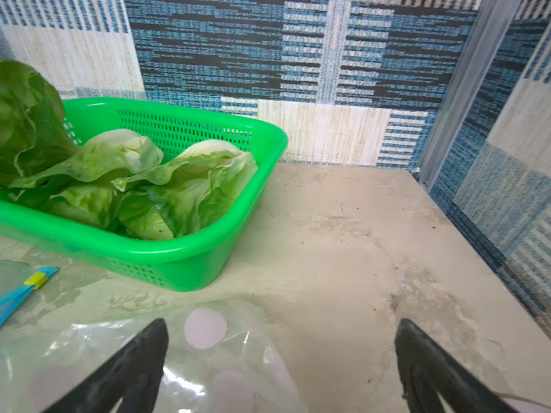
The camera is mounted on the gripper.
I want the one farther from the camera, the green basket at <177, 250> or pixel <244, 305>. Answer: Pixel <244, 305>.
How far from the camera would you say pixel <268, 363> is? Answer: 19.7 cm.
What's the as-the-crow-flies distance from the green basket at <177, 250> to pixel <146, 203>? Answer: 9.6 cm.
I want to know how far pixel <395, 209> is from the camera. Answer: 38.0 cm.
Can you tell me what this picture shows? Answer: A green plastic basket of leafy vegetables sits on a worn, pale surface near a clear plastic bag, with two dark gripper fingers at the bottom edge and patterned blue and white walls behind.
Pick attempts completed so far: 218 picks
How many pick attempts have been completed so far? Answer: So far, 218 picks have been completed.
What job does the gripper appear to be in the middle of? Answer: Possibly handling or bagging leafy vegetables
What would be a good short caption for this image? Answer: Leafy greens in a basket beside a plastic bag
